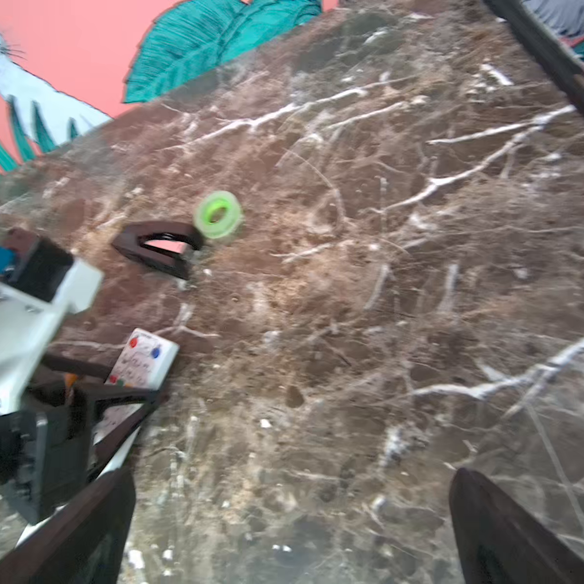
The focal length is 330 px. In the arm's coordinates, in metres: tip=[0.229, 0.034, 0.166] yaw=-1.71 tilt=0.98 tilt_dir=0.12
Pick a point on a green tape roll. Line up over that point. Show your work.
Green tape roll: pixel (219, 214)
Going straight down, the gripper lands at: (366, 481)
Offset right in the picture ≈ -0.132 m
Offset up in the picture ≈ 0.246 m
Picture right, in the arm's axes = (cos(yaw), sin(yaw)) = (cos(-1.71), sin(-1.71)) = (-0.139, -0.990)
Picture up, in the arm's axes = (-sin(yaw), cos(yaw)) = (0.990, -0.139)
Move = offset right × picture right + offset up × picture up = -0.132 × (-0.139, -0.990) + 0.246 × (0.990, -0.139) = (0.262, 0.096) m
New position = tip + move = (0.229, 0.034) + (0.262, 0.096) = (0.491, 0.130) m
Distance to move = √(0.262² + 0.096²) = 0.279 m
Lined up to begin with (within 0.02 m)? 0.279 ≥ 0.02, so no
